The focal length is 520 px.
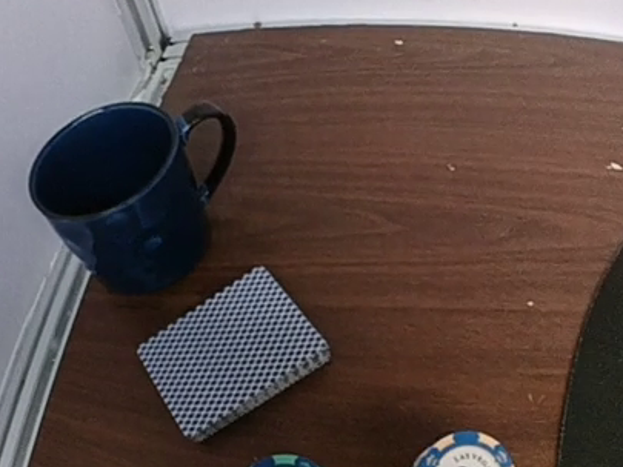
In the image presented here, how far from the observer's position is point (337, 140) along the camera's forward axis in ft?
1.215

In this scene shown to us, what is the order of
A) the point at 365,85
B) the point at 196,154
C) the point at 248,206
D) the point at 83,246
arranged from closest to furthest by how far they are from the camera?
the point at 83,246 → the point at 248,206 → the point at 196,154 → the point at 365,85

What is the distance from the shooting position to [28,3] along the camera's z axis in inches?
12.87

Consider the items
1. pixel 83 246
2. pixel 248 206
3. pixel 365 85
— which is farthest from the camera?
pixel 365 85

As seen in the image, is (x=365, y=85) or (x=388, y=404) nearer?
(x=388, y=404)

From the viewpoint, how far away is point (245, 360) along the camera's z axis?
10.12 inches

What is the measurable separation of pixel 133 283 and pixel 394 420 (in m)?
0.169

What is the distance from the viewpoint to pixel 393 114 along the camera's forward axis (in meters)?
0.382

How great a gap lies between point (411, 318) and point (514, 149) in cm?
15.6

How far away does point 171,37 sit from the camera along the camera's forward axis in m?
0.527

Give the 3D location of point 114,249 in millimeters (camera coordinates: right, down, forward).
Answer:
(-104, 8, 261)

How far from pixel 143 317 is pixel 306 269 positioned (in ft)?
0.336

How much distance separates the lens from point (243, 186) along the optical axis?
1.156 feet

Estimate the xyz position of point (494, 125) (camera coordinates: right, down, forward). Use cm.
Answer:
(13.7, -8.1, 36.7)

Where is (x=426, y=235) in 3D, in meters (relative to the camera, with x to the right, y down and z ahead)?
(0.071, 0.001, 0.314)

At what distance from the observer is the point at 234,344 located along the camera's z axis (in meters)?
0.262

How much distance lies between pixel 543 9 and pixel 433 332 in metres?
0.361

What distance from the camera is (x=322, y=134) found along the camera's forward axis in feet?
1.233

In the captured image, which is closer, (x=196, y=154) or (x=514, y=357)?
(x=514, y=357)

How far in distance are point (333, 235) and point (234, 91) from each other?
0.174m

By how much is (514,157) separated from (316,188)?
5.61 inches

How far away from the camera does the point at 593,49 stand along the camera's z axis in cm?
42.1

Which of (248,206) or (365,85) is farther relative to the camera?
(365,85)
